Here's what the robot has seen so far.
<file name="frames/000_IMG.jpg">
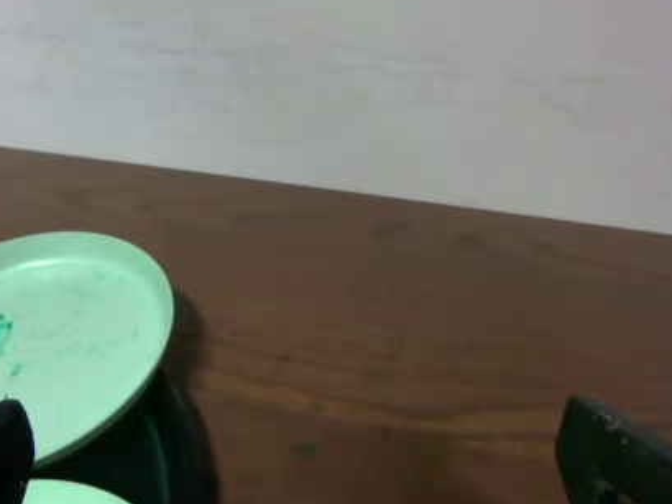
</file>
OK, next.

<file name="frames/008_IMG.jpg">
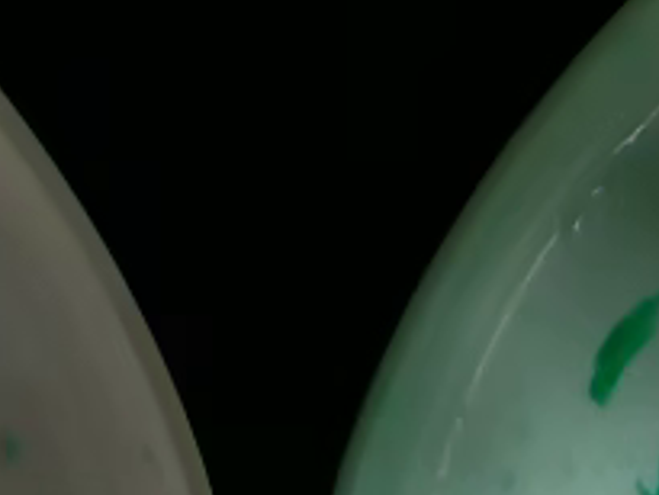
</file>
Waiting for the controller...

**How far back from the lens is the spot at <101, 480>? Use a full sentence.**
From where the picture was taken, the spot at <101, 480> is about 0.095 m away.

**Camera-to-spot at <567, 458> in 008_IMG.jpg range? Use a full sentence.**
Looking through the camera, the spot at <567, 458> in 008_IMG.jpg is about 0.103 m away.

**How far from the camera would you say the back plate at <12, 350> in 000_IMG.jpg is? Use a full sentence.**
Looking through the camera, the back plate at <12, 350> in 000_IMG.jpg is about 0.310 m away.

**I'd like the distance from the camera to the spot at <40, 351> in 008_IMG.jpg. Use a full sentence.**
The spot at <40, 351> in 008_IMG.jpg has a depth from the camera of 0.094 m.

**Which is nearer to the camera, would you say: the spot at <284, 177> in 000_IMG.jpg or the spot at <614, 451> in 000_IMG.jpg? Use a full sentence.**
Between the spot at <284, 177> in 000_IMG.jpg and the spot at <614, 451> in 000_IMG.jpg, the one closer to the camera is the spot at <614, 451> in 000_IMG.jpg.

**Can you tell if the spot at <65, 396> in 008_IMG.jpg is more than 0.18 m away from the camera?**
No.

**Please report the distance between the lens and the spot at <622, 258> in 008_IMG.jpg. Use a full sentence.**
Measured from the camera, the spot at <622, 258> in 008_IMG.jpg is 0.099 m away.

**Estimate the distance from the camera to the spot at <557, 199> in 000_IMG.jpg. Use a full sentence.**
Looking through the camera, the spot at <557, 199> in 000_IMG.jpg is about 0.595 m away.

